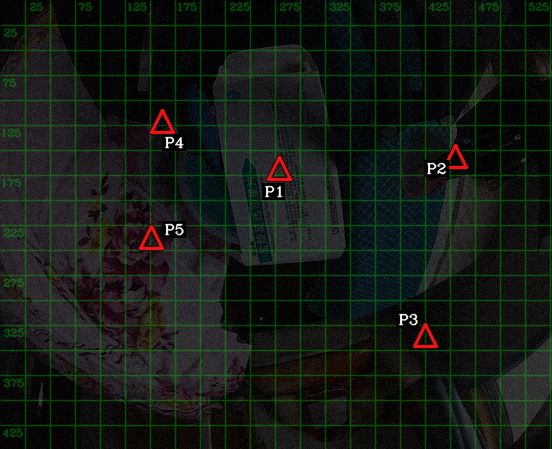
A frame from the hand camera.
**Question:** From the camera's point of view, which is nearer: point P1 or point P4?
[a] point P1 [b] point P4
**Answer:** b

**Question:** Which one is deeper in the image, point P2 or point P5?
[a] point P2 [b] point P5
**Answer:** b

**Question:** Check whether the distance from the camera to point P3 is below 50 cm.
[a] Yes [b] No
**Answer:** b

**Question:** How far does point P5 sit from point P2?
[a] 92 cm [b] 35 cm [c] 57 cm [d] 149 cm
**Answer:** b

